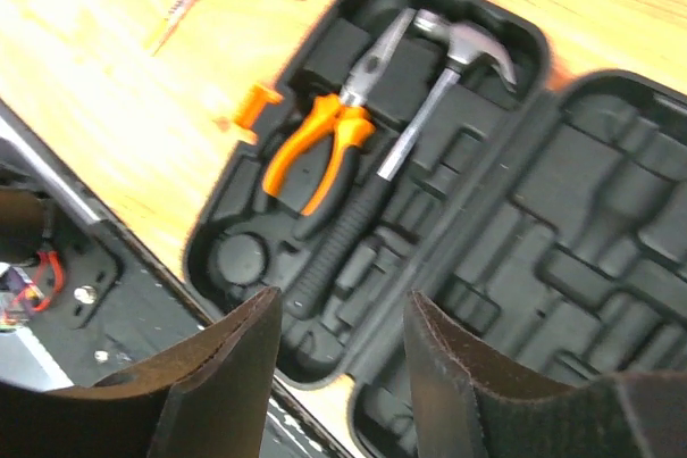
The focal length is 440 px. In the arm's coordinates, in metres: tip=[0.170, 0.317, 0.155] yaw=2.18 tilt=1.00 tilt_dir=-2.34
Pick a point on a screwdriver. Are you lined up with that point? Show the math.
Screwdriver: pixel (175, 13)
Going straight down, the gripper lands at: (414, 295)
Error right in the picture ~ -0.197 m
Error up in the picture ~ 0.231 m
Picture right, in the arm's axes = (cos(yaw), sin(yaw)) = (cos(2.18), sin(2.18)) = (-0.572, 0.820)
Picture up, in the arm's axes = (-sin(yaw), cos(yaw)) = (-0.820, -0.572)
Move = error right * picture right + error up * picture up = -0.197 * (-0.572, 0.820) + 0.231 * (-0.820, -0.572) = (-0.077, -0.294) m
Target = tip + move = (0.170, 0.317) + (-0.077, -0.294) = (0.093, 0.023) m
Distance to move = sqrt((-0.077)**2 + (-0.294)**2) = 0.304 m
Lined up (within 0.02 m)? 0.304 >= 0.02, so no
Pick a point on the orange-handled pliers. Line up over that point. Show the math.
Orange-handled pliers: pixel (338, 115)
Going straight down, the gripper lands at: (414, 295)
Error right in the picture ~ -0.044 m
Error up in the picture ~ 0.116 m
Picture right, in the arm's axes = (cos(yaw), sin(yaw)) = (cos(2.18), sin(2.18)) = (-0.572, 0.820)
Picture up, in the arm's axes = (-sin(yaw), cos(yaw)) = (-0.820, -0.572)
Move = error right * picture right + error up * picture up = -0.044 * (-0.572, 0.820) + 0.116 * (-0.820, -0.572) = (-0.070, -0.102) m
Target = tip + move = (0.170, 0.317) + (-0.070, -0.102) = (0.100, 0.215) m
Distance to move = sqrt((-0.070)**2 + (-0.102)**2) = 0.124 m
Already lined up (within 0.02 m)? 0.124 >= 0.02, so no
